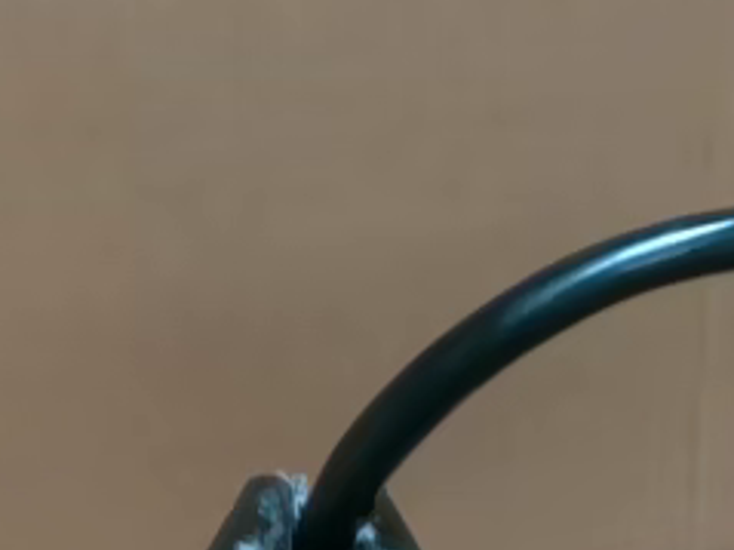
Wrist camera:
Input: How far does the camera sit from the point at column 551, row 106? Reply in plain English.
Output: Looks like 17.2 inches.
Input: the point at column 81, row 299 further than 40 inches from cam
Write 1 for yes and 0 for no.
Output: 0
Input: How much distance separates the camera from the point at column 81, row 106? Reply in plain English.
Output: It's roughly 16.7 inches from the lens.
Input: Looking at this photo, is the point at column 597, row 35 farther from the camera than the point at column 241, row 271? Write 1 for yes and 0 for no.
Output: 0
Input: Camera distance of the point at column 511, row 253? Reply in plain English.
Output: About 19.2 inches from the camera.
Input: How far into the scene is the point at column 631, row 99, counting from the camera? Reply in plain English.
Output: About 17.2 inches from the camera.
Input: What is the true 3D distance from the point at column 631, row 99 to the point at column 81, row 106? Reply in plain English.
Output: 9.4 inches
